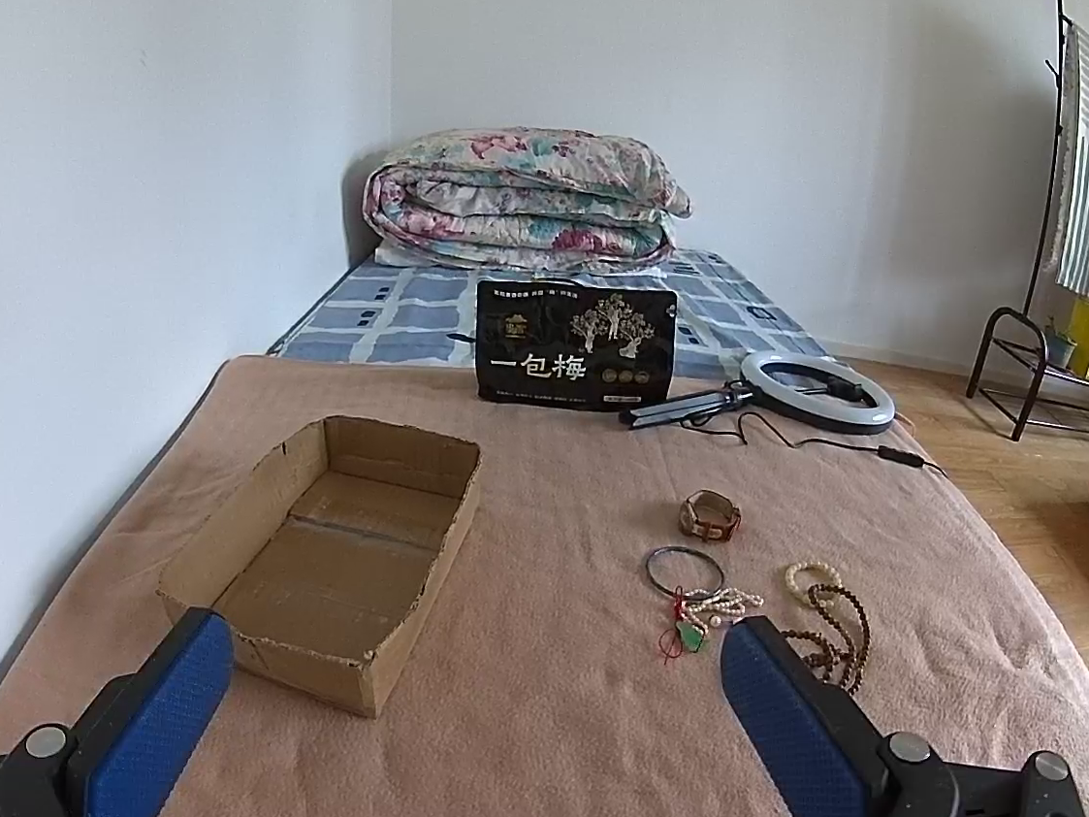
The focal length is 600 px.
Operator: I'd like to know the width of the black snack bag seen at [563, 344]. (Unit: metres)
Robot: 0.146 metres
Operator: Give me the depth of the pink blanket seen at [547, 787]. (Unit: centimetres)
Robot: 31.5 centimetres
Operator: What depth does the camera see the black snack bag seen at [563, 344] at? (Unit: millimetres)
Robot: 692 millimetres
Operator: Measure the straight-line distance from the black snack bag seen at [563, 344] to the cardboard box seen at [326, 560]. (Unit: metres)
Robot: 0.380 metres
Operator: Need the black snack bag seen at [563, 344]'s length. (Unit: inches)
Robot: 9.3 inches
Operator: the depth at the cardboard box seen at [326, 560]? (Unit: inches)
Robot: 18.7 inches
